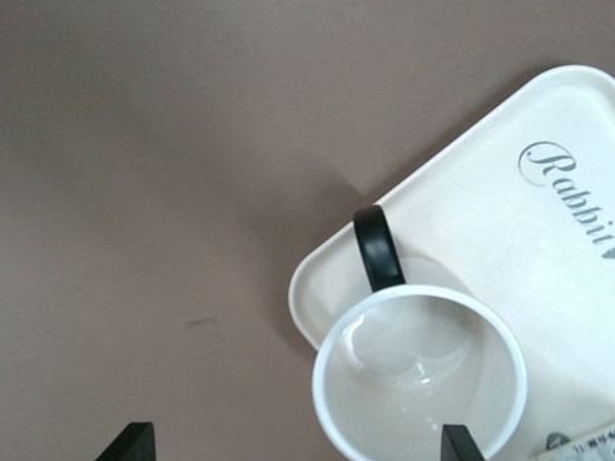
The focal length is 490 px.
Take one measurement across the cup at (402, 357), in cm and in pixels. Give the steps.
Real span ≈ 9.0 cm
Endpoints: (329, 437), (465, 290)
Apparent span = √((465 - 329)² + (437 - 290)²) = 200 px
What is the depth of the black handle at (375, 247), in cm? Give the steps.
Real span ≈ 1.5 cm
Endpoints: (361, 252), (392, 243)
Apparent span = √((392 - 361)² + (252 - 243)²) = 32 px
Depth = focal length × real span / apparent span = 490 × 1.5 / 32 = 23.0 cm
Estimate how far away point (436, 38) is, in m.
0.264
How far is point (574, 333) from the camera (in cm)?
29.1
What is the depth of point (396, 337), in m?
0.296
